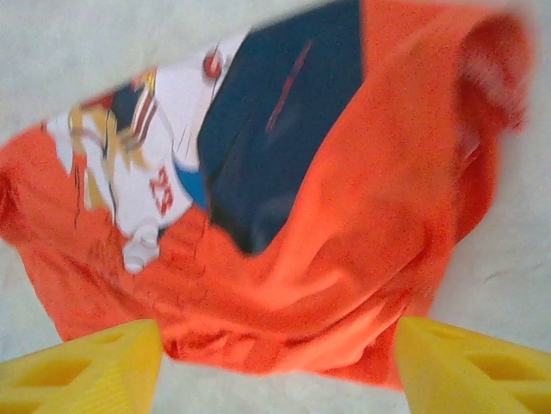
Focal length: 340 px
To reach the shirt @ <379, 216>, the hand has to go right.
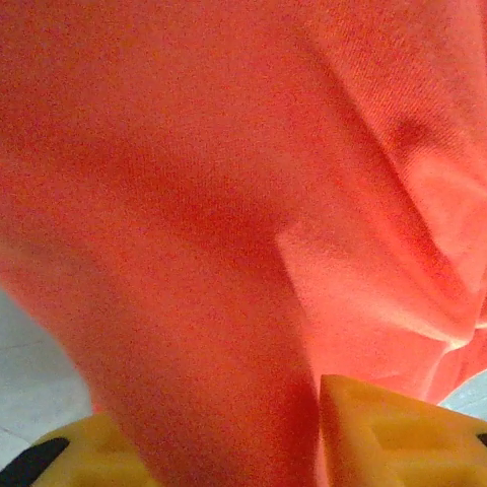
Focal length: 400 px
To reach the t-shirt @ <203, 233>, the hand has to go left.
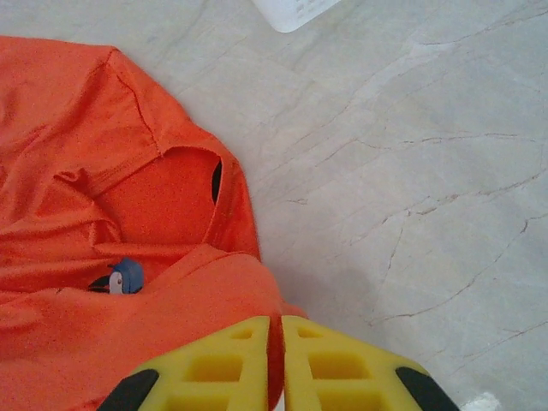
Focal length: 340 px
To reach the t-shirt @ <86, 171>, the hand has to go left.
